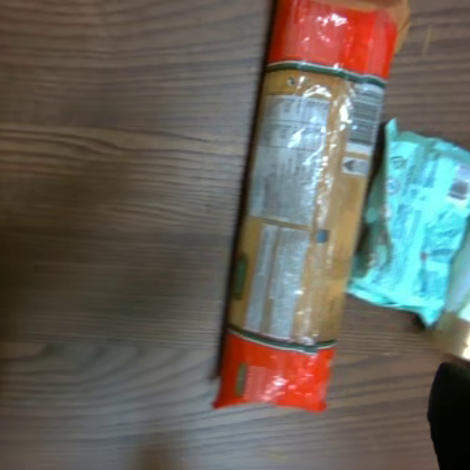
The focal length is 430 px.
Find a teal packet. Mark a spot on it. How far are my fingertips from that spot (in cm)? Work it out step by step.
Where the fingertips would meet: at (198, 386), depth: about 9.5 cm
Teal packet: at (434, 178), depth: about 29.0 cm
Forward = object depth - fingertip depth = 29.0 - 9.5 = 19.5 cm
Right of the fingertips: about 16.0 cm
Down from the fingertips: about -7.4 cm
Total distance = sqrt(forward^2 + right^2 + down^2) = sqrt(19.5^2 + 16.0^2 + (-7.4)^2) = 26.3 cm
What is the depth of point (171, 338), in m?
0.327
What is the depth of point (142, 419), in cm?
33.7
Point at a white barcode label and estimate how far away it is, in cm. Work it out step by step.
Position in the image: (367, 93)
Edge pixels: (358, 153), (368, 84)
Size in the image = sqrt((368 - 358)^2 + (153 - 84)^2) = 70 px
True size: about 4.5 cm
Distance from the camera = focal length * true size / size in the image = 430 * 4.5 / 70 = 27.6 cm
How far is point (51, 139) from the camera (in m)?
0.297
